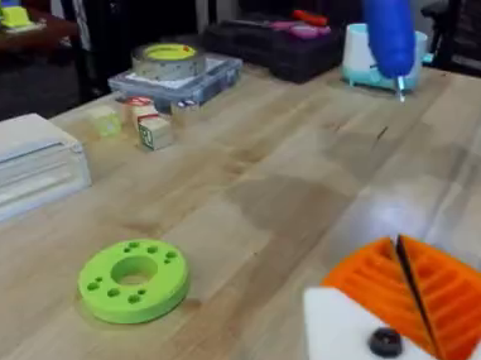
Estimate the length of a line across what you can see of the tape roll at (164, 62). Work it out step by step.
Physical size ≈ 10.9 cm
Opposite edges: (133, 61), (205, 61)
Size in the image = 205 − 133 = 72 px
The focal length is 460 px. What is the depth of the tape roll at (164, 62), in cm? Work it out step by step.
Distance from the camera = focal length × physical size / size in the image = 460 × 10.9 / 72 = 69.6 cm
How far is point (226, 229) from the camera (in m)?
0.470
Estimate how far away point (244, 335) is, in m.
0.363
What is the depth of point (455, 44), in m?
1.734
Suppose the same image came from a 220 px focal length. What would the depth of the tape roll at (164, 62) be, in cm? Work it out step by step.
Distance from the camera = focal length × physical size / size in the image = 220 × 10.9 / 72 = 33.3 cm
